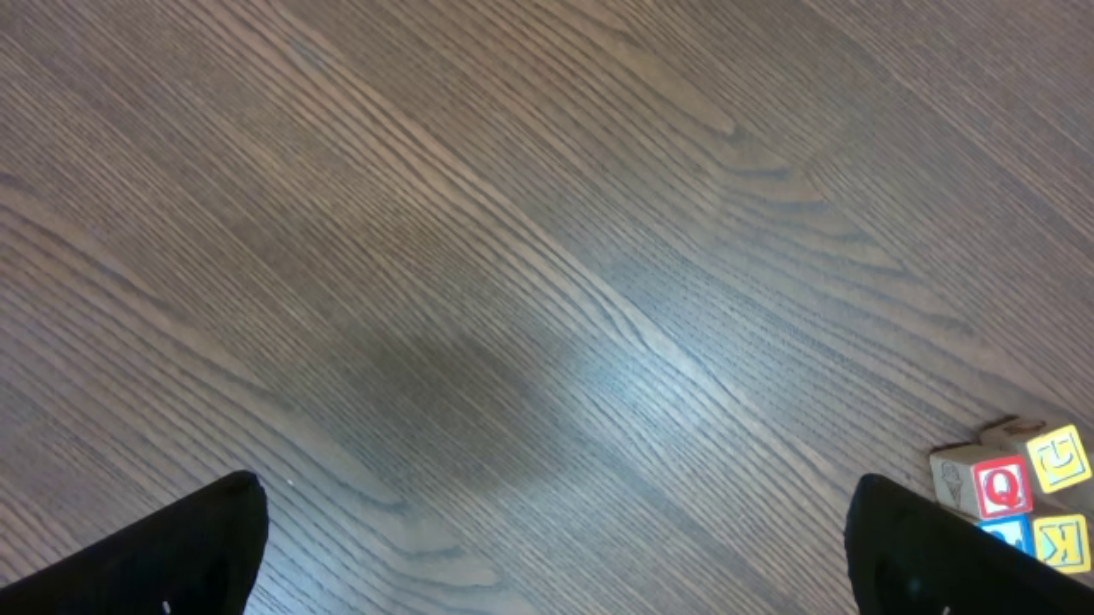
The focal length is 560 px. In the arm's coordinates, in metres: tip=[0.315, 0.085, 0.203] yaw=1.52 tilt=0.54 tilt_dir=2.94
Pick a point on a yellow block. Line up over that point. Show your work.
Yellow block: at (1062, 540)
Spot straight below the gripper: (511, 400)
Gap right in the picture ~ 0.294 m
Gap up in the picture ~ -0.070 m
Picture right, in the arm's axes = (cos(yaw), sin(yaw)) = (cos(1.52), sin(1.52)) = (0.051, 0.999)
Picture up, in the arm's axes = (-sin(yaw), cos(yaw)) = (-0.999, 0.051)
Move = gap right * picture right + gap up * picture up = 0.294 * (0.051, 0.999) + (-0.070) * (-0.999, 0.051) = (0.085, 0.290) m
Target = tip + move = (0.315, 0.085) + (0.085, 0.290) = (0.400, 0.375) m
Distance to move = sqrt(0.085**2 + 0.290**2) = 0.302 m
Lined up to begin with (within 0.02 m)? 0.302 >= 0.02, so no
